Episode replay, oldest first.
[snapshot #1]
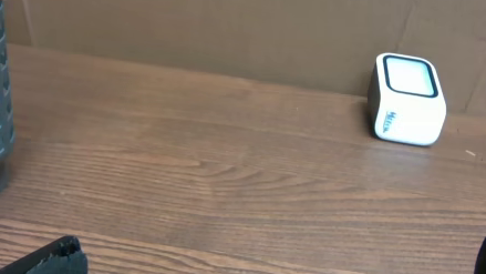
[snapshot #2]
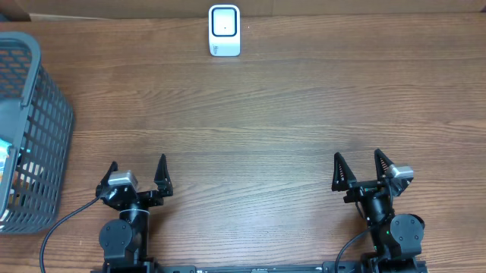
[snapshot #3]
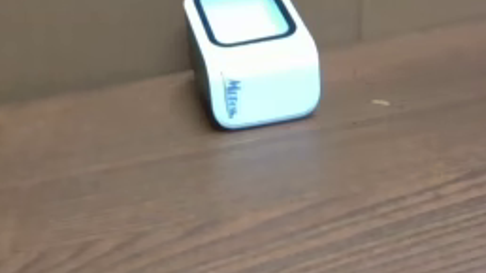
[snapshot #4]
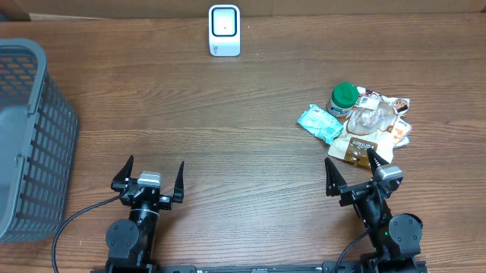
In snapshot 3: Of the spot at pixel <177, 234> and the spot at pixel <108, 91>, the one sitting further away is the spot at pixel <108, 91>.
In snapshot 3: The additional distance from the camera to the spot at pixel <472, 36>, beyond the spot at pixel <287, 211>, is 24.9 cm.
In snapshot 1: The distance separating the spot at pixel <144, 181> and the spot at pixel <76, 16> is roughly 40.8 cm.
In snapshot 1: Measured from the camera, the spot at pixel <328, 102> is 57.3 cm away.
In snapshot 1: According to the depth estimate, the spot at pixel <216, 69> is 64.0 cm from the camera.
